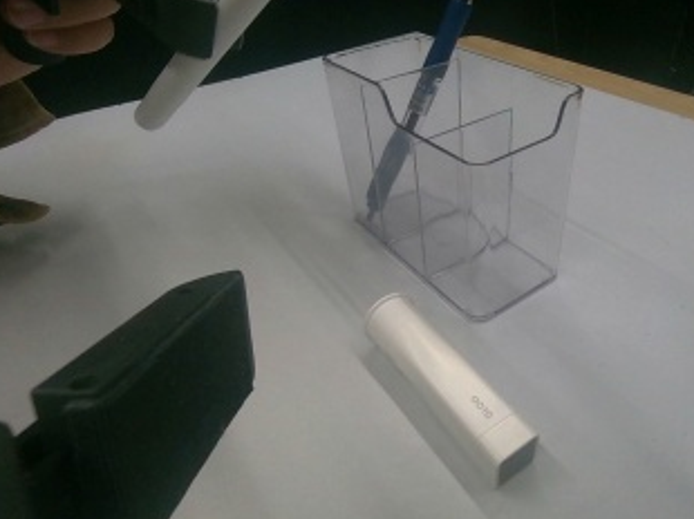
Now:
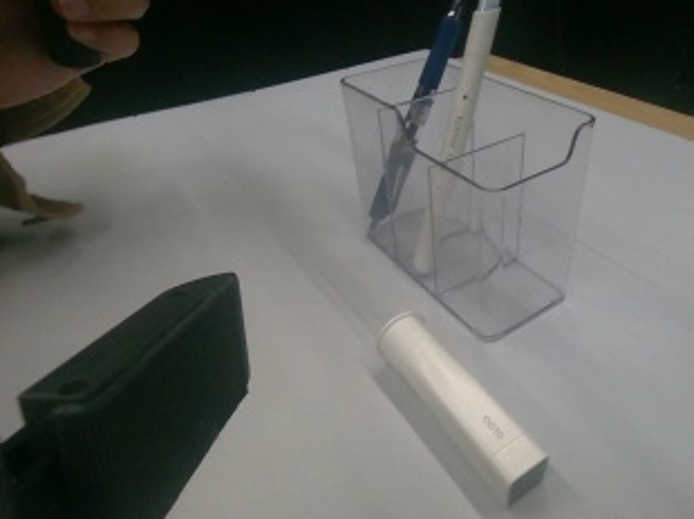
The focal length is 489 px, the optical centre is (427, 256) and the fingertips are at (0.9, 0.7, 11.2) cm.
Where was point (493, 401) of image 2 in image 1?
[482, 382]
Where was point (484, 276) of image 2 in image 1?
[474, 256]
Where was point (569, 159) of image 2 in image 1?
[556, 133]
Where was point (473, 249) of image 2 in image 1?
[463, 229]
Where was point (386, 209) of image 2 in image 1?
[372, 190]
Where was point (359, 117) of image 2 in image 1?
[343, 96]
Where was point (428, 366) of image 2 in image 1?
[416, 347]
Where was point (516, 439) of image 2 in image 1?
[504, 419]
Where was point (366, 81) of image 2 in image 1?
[350, 59]
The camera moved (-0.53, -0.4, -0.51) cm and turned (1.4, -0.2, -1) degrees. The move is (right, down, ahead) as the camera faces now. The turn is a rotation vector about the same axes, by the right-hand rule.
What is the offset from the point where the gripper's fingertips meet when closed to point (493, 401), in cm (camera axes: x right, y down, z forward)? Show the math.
In image 1: (482, 382)
Lens distortion: small, but the parallax is too slight for a reliable depth
Estimated depth ≈ 18.9 cm
Right of the camera = (x − centre x) × depth / focal length = (493 − 427) × 18.9 / 489 = 2.6 cm
Down from the camera = (y − centre y) × depth / focal length = (401 − 256) × 18.9 / 489 = 5.6 cm
From the fingertips = (right, down, depth) − fingertips = (2.6, 5.6, 18.9) − (0.9, 0.7, 11.2) = (1.7, 4.9, 7.7) cm
Between the fingers? no
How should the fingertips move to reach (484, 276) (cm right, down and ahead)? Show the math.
In image 1: (474, 256)
Lens distortion: small, but the parallax is too slight for a reliable depth
Estimated depth ≈ 21.6 cm
Right of the camera = (x − centre x) × depth / focal length = (484 − 427) × 21.6 / 489 = 2.5 cm
Down from the camera = (y − centre y) × depth / focal length = (276 − 256) × 21.6 / 489 = 0.9 cm
From the fingertips = (right, down, depth) − fingertips = (2.5, 0.9, 21.6) − (0.9, 0.7, 11.2) = (1.6, 0.2, 10.4) cm
Between the fingers? no
